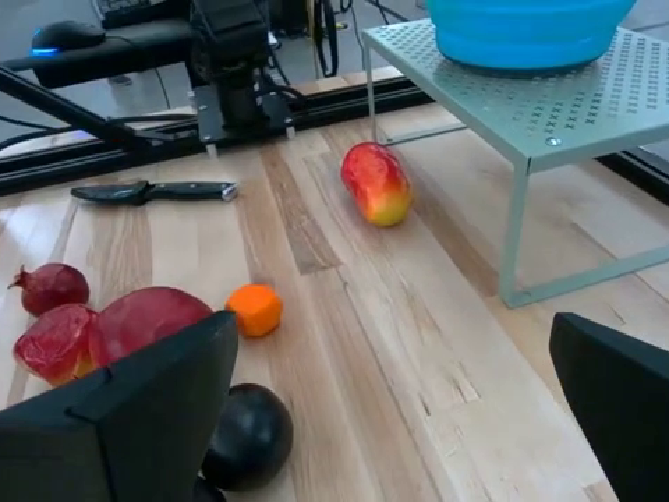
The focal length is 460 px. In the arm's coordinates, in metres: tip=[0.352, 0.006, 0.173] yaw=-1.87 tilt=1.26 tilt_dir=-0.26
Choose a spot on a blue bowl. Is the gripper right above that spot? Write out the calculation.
Blue bowl: at (496, 34)
Spot straight below the gripper: below the image
Gap right in the image ≈ 0.090 m
Gap up in the image ≈ 0.276 m
Image right, in the arm's axes = (cos(yaw), sin(yaw)) = (cos(-1.87), sin(-1.87)) = (-0.295, -0.956)
Image up, in the arm's axes = (-sin(yaw), cos(yaw)) = (0.956, -0.295)
Move = gap right · image right + gap up · image up = 0.090 · (-0.295, -0.956) + 0.276 · (0.956, -0.295) = (0.237, -0.167) m
Goal = tip + move = (0.352, 0.006) + (0.237, -0.167) = (0.589, -0.161) m
Distance to move = √(0.237² + (-0.167)²) = 0.290 m
Lined up (within 0.02 m)? 0.290 ≥ 0.02, so no
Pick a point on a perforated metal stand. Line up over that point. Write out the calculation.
Perforated metal stand: at (657, 92)
Spot straight below the gripper: below the image
Gap right in the image ≈ 0.200 m
Gap up in the image ≈ 0.249 m
Image right, in the arm's axes = (cos(yaw), sin(yaw)) = (cos(-1.87), sin(-1.87)) = (-0.295, -0.956)
Image up, in the arm's axes = (-sin(yaw), cos(yaw)) = (0.956, -0.295)
Move = gap right · image right + gap up · image up = 0.200 · (-0.295, -0.956) + 0.249 · (0.956, -0.295) = (0.179, -0.265) m
Goal = tip + move = (0.352, 0.006) + (0.179, -0.265) = (0.531, -0.259) m
Distance to move = √(0.179² + (-0.265)²) = 0.320 m
Lined up before the move (within 0.02 m)? 0.320 ≥ 0.02, so no
